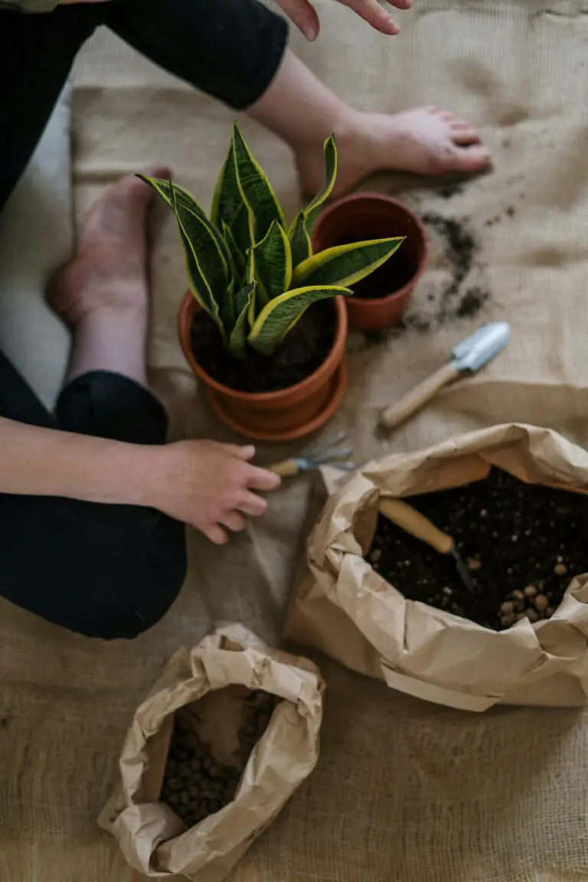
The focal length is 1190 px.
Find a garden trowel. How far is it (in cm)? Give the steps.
Position in the image: (452, 370)
Edge pixels: (382, 425), (508, 325)
Span in the image = √((508 - 382)² + (425 - 325)²) = 161 px
True span ≈ 19.1 cm
Depth = focal length × true span / span in the image = 1190 × 19.1 / 161 = 141.2 cm
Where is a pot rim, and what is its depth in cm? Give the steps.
Position in the image: (261, 396)
Edge pixels: (184, 352), (338, 360)
Span in the image = √((338 - 184)² + (360 - 352)²) = 154 px
True span ≈ 17.0 cm
Depth = focal length × true span / span in the image = 1190 × 17.0 / 154 = 131.4 cm
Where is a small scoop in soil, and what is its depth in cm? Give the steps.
Position in the image: (425, 533)
Edge pixels: (382, 499), (473, 588)
Span in the image = √((473 - 382)² + (588 - 499)²) = 127 px
True span ≈ 13.9 cm
Depth = focal length × true span / span in the image = 1190 × 13.9 / 127 = 130.2 cm
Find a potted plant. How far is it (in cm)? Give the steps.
Position in the image: (266, 299)
Edge pixels: (237, 127), (287, 439)
Span in the image = √((287 - 237)² + (439 - 127)²) = 316 px
True span ≈ 32.8 cm
Depth = focal length × true span / span in the image = 1190 × 32.8 / 316 = 123.5 cm
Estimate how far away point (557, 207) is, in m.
1.481
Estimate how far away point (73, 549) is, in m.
1.255
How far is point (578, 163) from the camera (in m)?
1.484
